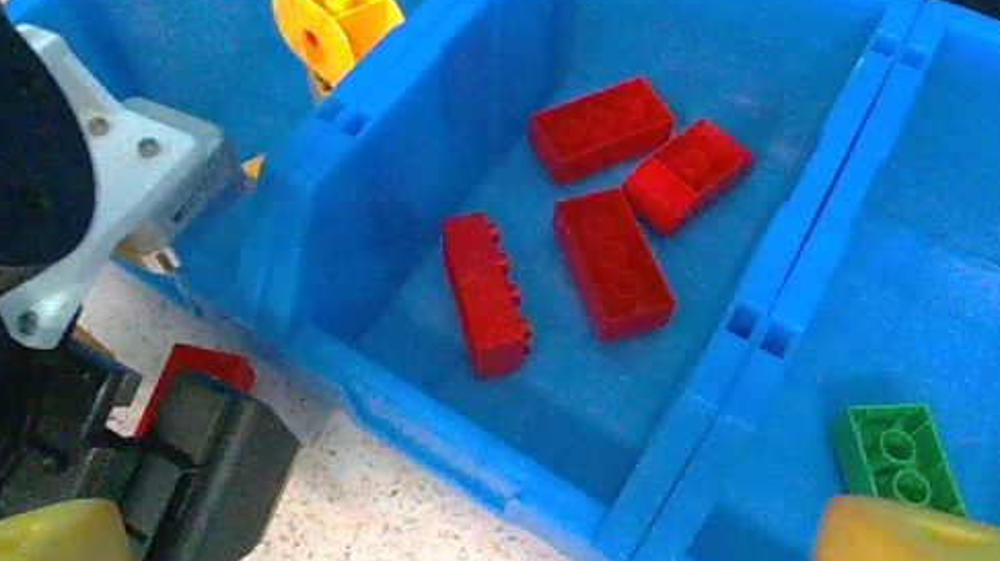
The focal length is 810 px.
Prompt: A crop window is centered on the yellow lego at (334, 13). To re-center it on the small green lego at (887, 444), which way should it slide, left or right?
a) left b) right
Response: b) right

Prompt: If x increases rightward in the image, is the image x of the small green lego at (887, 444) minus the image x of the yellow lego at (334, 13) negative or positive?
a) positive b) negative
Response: a) positive

